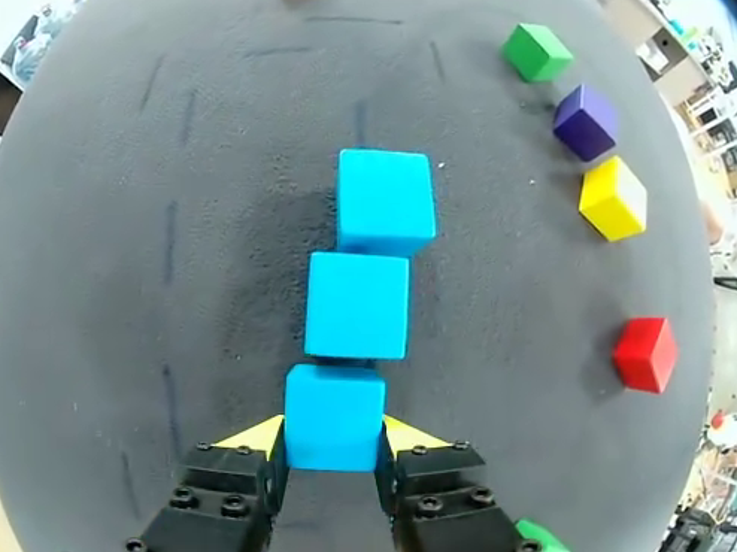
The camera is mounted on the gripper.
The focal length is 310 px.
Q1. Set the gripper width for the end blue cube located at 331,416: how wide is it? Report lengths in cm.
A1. 3.0

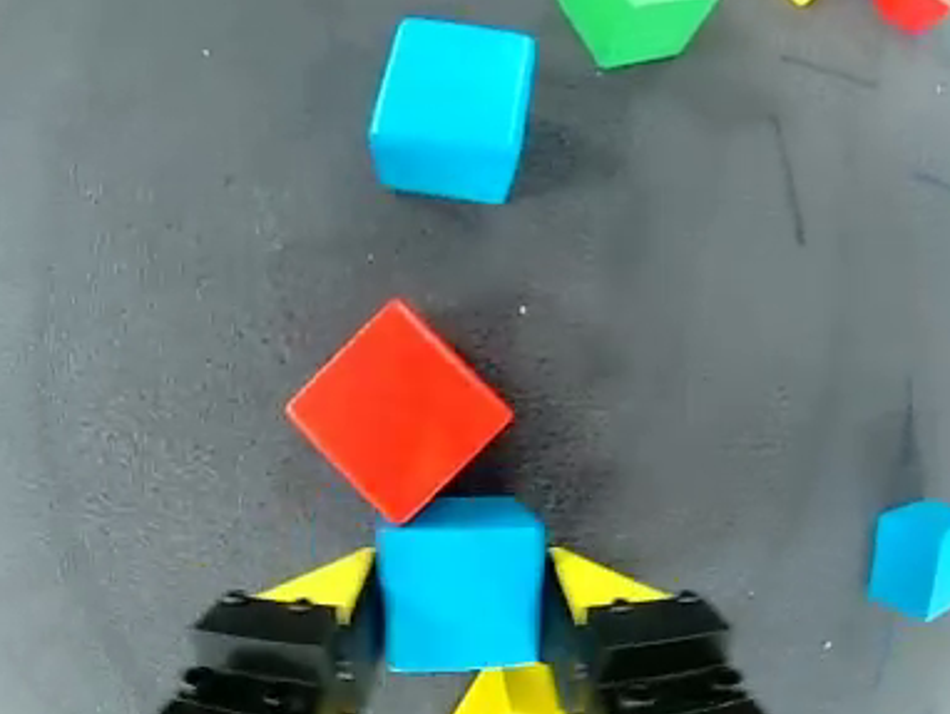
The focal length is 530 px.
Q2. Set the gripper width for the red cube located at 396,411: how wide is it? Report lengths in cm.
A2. 3.0

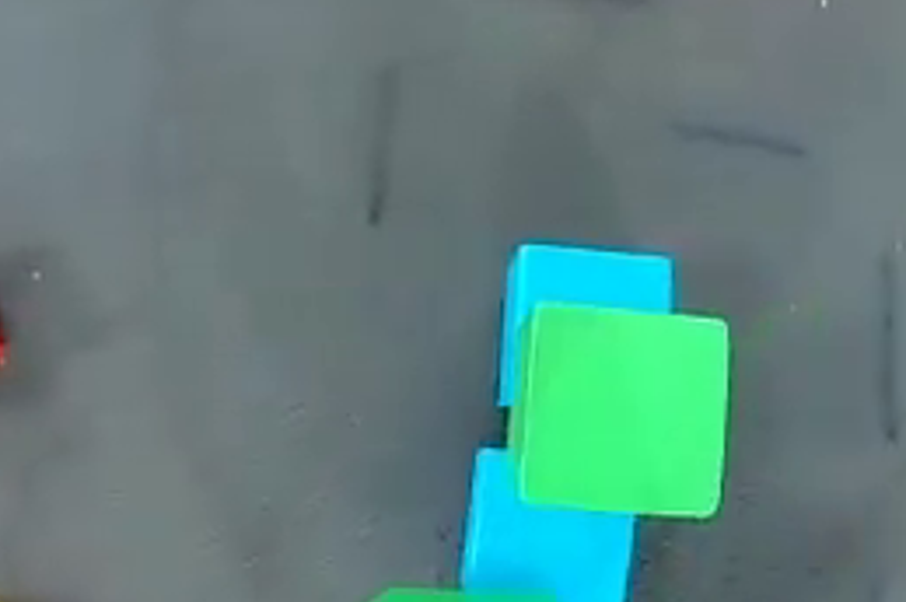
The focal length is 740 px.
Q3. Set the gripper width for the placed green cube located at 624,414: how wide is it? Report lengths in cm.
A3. 3.1

